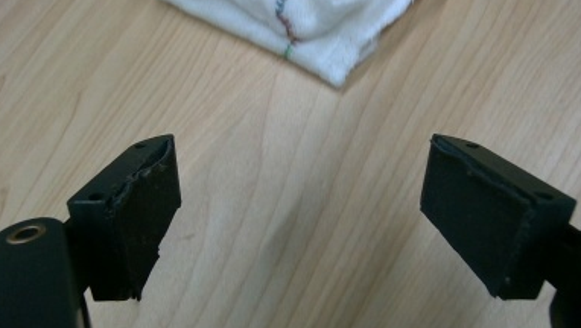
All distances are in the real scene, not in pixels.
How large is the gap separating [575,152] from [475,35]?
2.36 inches

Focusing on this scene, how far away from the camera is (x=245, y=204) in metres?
0.14

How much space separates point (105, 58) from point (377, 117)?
154 millimetres

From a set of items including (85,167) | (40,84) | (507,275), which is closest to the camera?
(507,275)

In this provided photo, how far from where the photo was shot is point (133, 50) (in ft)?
0.59

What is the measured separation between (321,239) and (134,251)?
75mm

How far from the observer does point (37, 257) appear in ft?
0.19

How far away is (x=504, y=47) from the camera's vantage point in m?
0.14

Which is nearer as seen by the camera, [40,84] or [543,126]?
[543,126]

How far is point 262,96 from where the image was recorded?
15.5 centimetres

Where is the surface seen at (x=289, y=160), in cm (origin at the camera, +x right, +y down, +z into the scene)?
(0.0, -0.2, 14.3)

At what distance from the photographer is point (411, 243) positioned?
0.405 feet

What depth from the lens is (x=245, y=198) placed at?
0.465ft

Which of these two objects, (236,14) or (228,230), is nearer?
(228,230)

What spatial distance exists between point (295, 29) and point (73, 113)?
130 millimetres

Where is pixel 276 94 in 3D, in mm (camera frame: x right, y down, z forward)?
(-7, -32, 154)

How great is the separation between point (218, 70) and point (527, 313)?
0.16 metres

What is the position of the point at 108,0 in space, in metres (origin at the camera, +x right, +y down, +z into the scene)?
(-0.112, -0.101, 0.197)

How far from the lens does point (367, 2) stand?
0.462 ft

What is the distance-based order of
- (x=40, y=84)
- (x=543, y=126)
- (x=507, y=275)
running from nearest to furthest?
1. (x=507, y=275)
2. (x=543, y=126)
3. (x=40, y=84)

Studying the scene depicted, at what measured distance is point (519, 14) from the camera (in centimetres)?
14.2

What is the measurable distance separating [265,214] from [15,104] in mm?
170
